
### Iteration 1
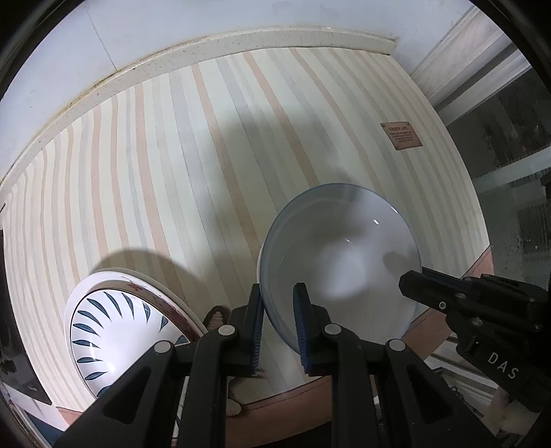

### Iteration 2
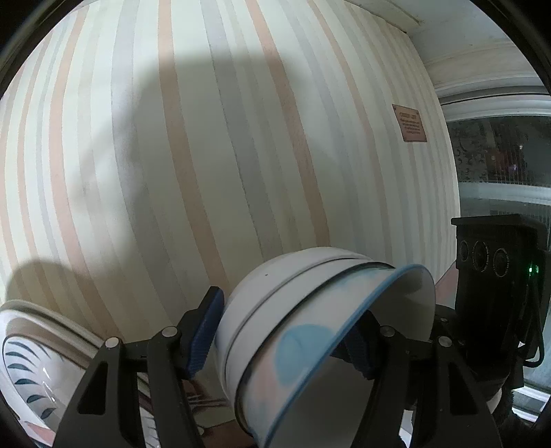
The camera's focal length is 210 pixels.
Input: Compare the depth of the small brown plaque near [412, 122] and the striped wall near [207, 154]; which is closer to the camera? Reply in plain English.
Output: The striped wall, by the look of it.
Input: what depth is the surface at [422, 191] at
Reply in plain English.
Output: Maybe 219 millimeters.
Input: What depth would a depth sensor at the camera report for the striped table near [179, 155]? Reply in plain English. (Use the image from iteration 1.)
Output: The striped table near [179, 155] sits about 209 millimeters away.
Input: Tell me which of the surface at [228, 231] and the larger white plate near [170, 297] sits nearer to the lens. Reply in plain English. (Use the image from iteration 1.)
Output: The larger white plate near [170, 297] is the nearer one.
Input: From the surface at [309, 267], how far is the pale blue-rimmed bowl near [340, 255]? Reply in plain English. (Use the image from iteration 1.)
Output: Straight line: 29 millimeters.
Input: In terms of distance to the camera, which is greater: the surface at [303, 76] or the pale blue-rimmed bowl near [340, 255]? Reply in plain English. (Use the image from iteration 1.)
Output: That would be the surface at [303, 76].
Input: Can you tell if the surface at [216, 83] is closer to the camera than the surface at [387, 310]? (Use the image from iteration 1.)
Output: No.
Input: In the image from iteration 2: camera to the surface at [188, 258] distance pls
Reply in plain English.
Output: The depth is 123 millimeters.
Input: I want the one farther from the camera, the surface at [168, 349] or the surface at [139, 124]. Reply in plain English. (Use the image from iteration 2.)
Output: Probably the surface at [139, 124].
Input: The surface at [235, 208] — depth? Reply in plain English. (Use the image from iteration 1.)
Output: The camera is 210 millimeters from the surface at [235, 208].
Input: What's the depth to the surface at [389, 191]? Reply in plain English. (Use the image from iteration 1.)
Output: It's 238 millimeters away.
